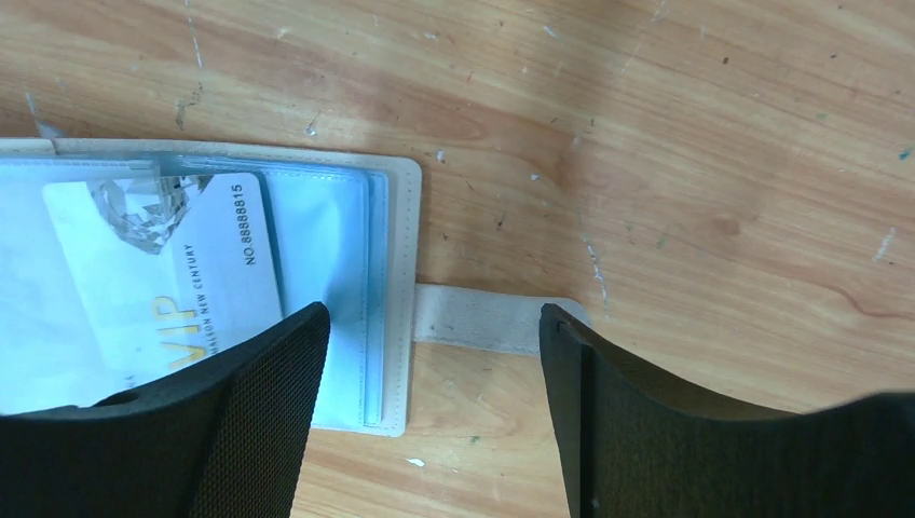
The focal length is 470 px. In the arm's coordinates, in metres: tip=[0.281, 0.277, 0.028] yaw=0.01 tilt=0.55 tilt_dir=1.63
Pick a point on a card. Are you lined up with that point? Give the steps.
Card: pixel (163, 237)
Spot straight below the gripper: (436, 304)
Offset right in the image ≈ -0.082 m
Offset up in the image ≈ 0.027 m
Image right, in the arm's axes = (cos(yaw), sin(yaw)) = (cos(0.01), sin(0.01)) = (1.000, 0.010)
Image up, in the arm's axes = (-sin(yaw), cos(yaw)) = (-0.010, 1.000)
Move = offset right * image right + offset up * image up = -0.082 * (1.000, 0.010) + 0.027 * (-0.010, 1.000) = (-0.082, 0.026) m
Target = tip + move = (0.281, 0.277) + (-0.082, 0.026) = (0.199, 0.303) m
Distance to move = sqrt((-0.082)^2 + 0.026^2) = 0.086 m
Lined up (within 0.02 m)? 0.086 >= 0.02, so no
